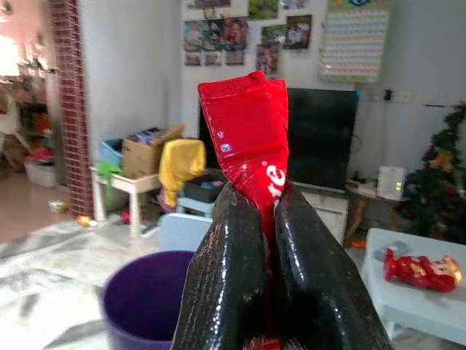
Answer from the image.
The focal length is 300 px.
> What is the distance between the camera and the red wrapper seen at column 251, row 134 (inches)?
3.7 in
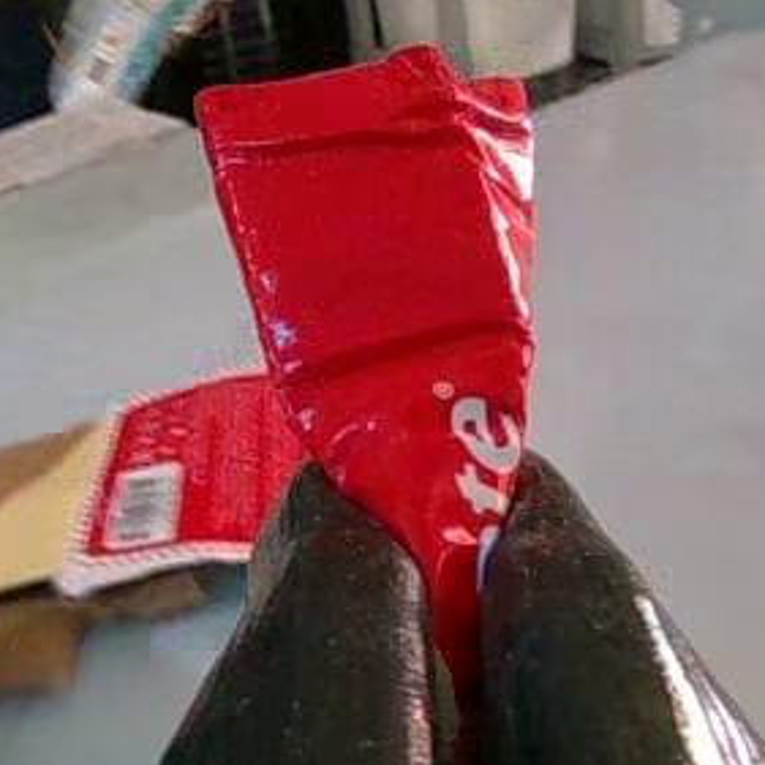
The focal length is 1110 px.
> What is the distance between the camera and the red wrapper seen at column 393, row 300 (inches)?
3.8 in
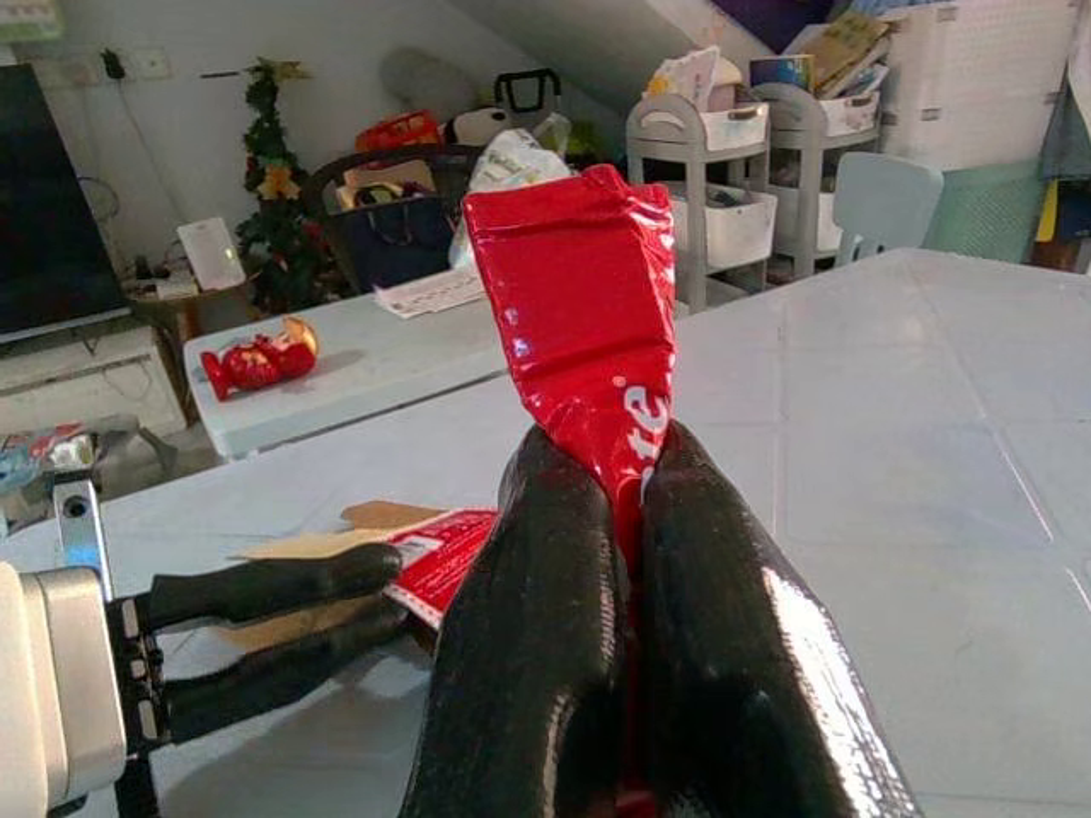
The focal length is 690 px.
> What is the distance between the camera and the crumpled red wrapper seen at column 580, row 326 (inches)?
3.5 in
